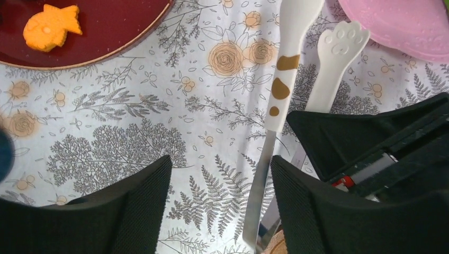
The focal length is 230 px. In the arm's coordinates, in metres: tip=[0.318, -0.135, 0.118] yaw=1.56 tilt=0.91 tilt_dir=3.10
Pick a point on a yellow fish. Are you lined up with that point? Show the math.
Yellow fish: pixel (48, 26)
Where the gripper would land if it went straight down: (219, 149)
Gap right in the picture ≈ -0.179 m
Gap up in the picture ≈ 0.128 m
Picture right, in the arm's axes = (cos(yaw), sin(yaw)) = (cos(1.56), sin(1.56)) = (0.011, 1.000)
Picture up, in the arm's axes = (-sin(yaw), cos(yaw)) = (-1.000, 0.011)
Move = gap right × picture right + gap up × picture up = -0.179 × (0.011, 1.000) + 0.128 × (-1.000, 0.011) = (-0.130, -0.178) m
Target = tip + move = (0.318, -0.135) + (-0.130, -0.178) = (0.188, -0.313) m
Distance to move = √((-0.130)² + (-0.178)²) = 0.220 m
Lined up (within 0.02 m)? 0.220 ≥ 0.02, so no
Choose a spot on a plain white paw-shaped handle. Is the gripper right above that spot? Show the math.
Plain white paw-shaped handle: pixel (342, 42)
Where the gripper would land if it went straight down: (219, 149)
Gap right in the picture ≈ 0.115 m
Gap up in the picture ≈ 0.104 m
Picture right, in the arm's axes = (cos(yaw), sin(yaw)) = (cos(1.56), sin(1.56)) = (0.011, 1.000)
Picture up, in the arm's axes = (-sin(yaw), cos(yaw)) = (-1.000, 0.011)
Move = gap right × picture right + gap up × picture up = 0.115 × (0.011, 1.000) + 0.104 × (-1.000, 0.011) = (-0.103, 0.116) m
Target = tip + move = (0.318, -0.135) + (-0.103, 0.116) = (0.215, -0.019) m
Distance to move = √((-0.103)² + 0.116²) = 0.155 m
Lined up (within 0.02 m)? 0.155 ≥ 0.02, so no
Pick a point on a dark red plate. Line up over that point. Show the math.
Dark red plate: pixel (117, 21)
Where the gripper would land if it went straight down: (219, 149)
Gap right in the picture ≈ -0.116 m
Gap up in the picture ≈ 0.143 m
Picture right, in the arm's axes = (cos(yaw), sin(yaw)) = (cos(1.56), sin(1.56)) = (0.011, 1.000)
Picture up, in the arm's axes = (-sin(yaw), cos(yaw)) = (-1.000, 0.011)
Move = gap right × picture right + gap up × picture up = -0.116 × (0.011, 1.000) + 0.143 × (-1.000, 0.011) = (-0.144, -0.114) m
Target = tip + move = (0.318, -0.135) + (-0.144, -0.114) = (0.174, -0.249) m
Distance to move = √((-0.144)² + (-0.114)²) = 0.184 m
Lined up before moving (within 0.02 m)? 0.184 ≥ 0.02, so no
